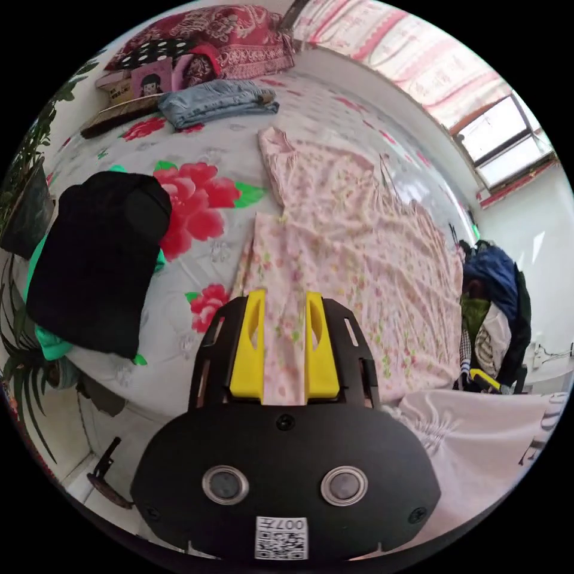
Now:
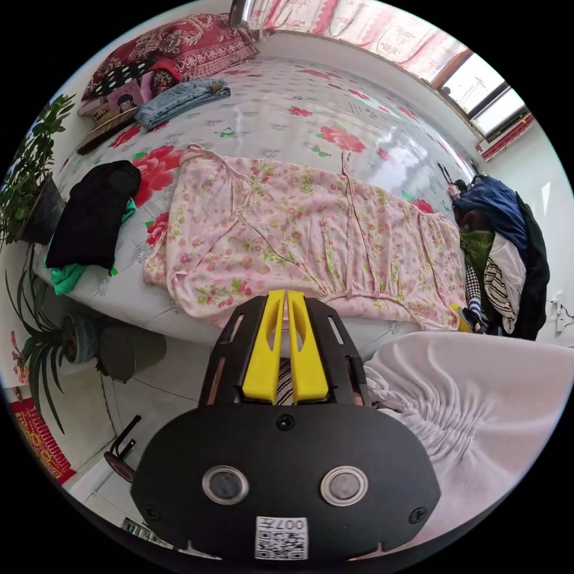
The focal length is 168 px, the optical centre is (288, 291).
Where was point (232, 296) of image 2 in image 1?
hidden
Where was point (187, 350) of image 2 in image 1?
hidden
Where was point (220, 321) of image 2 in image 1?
hidden
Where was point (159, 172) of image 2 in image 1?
[199, 207]
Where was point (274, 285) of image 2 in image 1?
hidden
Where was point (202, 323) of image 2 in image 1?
hidden
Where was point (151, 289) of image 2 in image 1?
hidden
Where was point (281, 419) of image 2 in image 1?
on the gripper
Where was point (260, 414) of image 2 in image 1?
on the gripper
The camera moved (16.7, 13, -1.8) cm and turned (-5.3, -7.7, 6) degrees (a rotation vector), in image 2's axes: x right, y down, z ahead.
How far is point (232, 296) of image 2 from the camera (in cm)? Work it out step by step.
In image 1: hidden, so can't triangulate
Depth: about 24.2 cm
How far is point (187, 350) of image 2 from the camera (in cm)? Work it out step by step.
In image 1: hidden, so can't triangulate
Depth: about 96.0 cm
